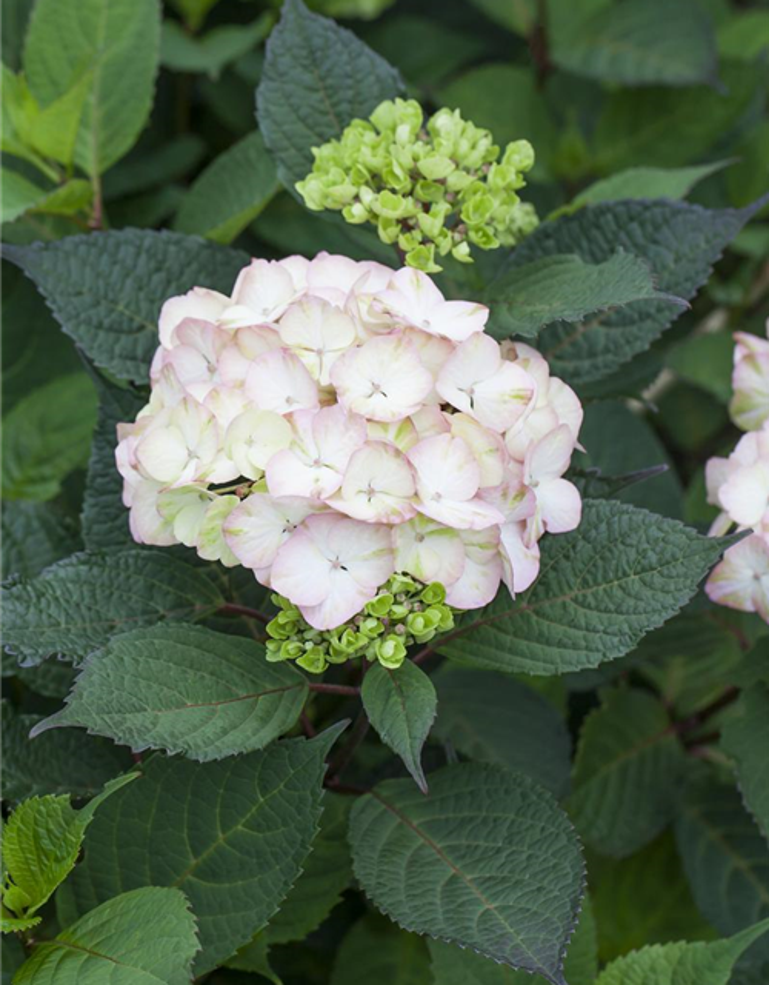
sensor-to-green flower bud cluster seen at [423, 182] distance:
49.9 cm.
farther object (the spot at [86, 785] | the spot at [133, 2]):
The spot at [133, 2].
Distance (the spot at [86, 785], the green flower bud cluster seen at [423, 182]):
20.8 cm.
